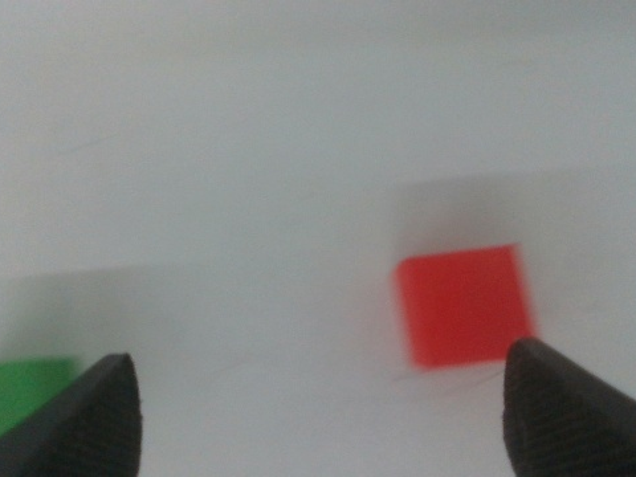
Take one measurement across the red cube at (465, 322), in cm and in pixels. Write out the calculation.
Real size ≈ 4.6 cm
Opposite edges: (456, 251), (471, 363)
Size in pixels = √((471 − 456)² + (363 − 251)²) = 113 px
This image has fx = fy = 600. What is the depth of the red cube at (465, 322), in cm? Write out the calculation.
Distance from the camera = focal length × real size ÷ size in pixels = 600 × 4.6 ÷ 113 = 24.4 cm
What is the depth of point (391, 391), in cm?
29.3
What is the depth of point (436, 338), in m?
0.246
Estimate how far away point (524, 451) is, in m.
0.111
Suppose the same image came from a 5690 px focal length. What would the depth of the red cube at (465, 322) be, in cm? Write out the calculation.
Distance from the camera = focal length × real size ÷ size in pixels = 5690 × 4.6 ÷ 113 = 231.6 cm
